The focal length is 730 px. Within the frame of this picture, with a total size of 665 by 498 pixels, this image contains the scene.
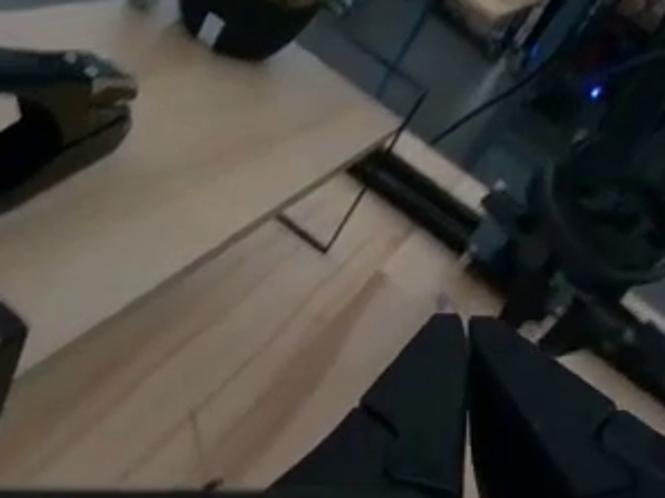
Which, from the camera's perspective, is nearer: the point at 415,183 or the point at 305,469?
the point at 305,469

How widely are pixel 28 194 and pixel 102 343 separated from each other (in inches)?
6.92

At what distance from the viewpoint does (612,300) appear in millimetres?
506

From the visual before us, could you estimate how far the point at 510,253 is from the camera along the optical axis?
0.767 metres

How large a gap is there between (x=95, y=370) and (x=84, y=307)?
177 millimetres

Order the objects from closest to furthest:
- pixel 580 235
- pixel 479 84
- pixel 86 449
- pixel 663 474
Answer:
pixel 663 474
pixel 86 449
pixel 580 235
pixel 479 84

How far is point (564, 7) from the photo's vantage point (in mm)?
2735

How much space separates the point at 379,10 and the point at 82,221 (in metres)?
3.701

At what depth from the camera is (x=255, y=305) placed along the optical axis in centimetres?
58.5

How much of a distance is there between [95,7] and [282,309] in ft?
0.852

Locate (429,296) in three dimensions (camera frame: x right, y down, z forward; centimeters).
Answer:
(9.6, 4.6, 70.8)

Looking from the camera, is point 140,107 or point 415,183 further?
point 415,183

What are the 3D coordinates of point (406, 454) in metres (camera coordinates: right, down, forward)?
(0.007, 0.018, 0.064)

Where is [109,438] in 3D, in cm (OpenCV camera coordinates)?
(-12.7, 10.9, 43.8)

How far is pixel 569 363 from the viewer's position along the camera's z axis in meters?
0.731

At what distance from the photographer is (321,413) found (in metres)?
0.531

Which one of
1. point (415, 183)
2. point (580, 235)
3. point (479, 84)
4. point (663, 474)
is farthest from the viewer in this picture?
point (479, 84)

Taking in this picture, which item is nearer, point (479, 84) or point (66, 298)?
point (66, 298)

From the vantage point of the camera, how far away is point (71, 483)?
1.334 feet

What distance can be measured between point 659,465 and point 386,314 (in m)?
0.597

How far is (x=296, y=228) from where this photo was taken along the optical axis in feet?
2.269

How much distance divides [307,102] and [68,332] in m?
0.301

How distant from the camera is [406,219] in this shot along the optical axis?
2.622ft
